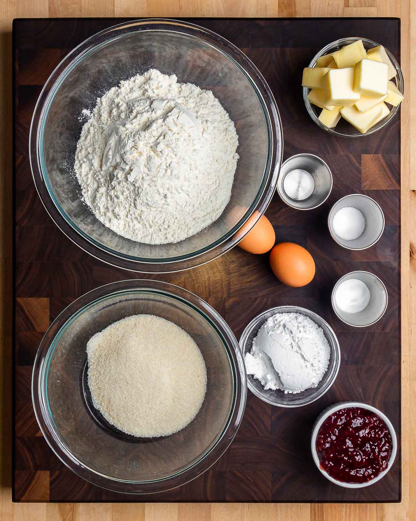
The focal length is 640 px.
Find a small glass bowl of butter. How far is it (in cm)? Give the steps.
Position in the image: (344, 123)
Endpoints: (340, 136), (367, 40)
Apparent size = √((367 − 340)² + (136 − 40)²) = 100 px
Real size ≈ 10.8 cm
Distance = focal length × real size ÷ apparent size = 640 × 10.8 ÷ 100 = 69.1 cm
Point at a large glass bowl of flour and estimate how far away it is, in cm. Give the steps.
Position in the image: (188, 66)
Endpoints: (29, 143), (281, 129)
Apparent size = √((281 − 29)² + (143 − 129)²) = 252 px
Real size ≈ 25.9 cm
Distance = focal length × real size ÷ apparent size = 640 × 25.9 ÷ 252 = 65.8 cm
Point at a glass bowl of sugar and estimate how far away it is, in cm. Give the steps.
Position in the image: (112, 442)
Endpoints: (32, 390), (246, 392)
Apparent size = √((246 − 32)² + (392 − 390)²) = 214 px
Real size ≈ 22.7 cm
Distance = focal length × real size ÷ apparent size = 640 × 22.7 ÷ 214 = 67.9 cm
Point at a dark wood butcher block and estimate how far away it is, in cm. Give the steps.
Position in the image: (224, 278)
Endpoints: (220, 501), (231, 19)
Apparent size = √((231 − 220)² + (501 − 19)²) = 482 px
Real size ≈ 53.4 cm
Distance = focal length × real size ÷ apparent size = 640 × 53.4 ÷ 482 = 70.9 cm
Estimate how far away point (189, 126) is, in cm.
61.4
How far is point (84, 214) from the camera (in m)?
0.664
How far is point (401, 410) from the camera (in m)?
0.739
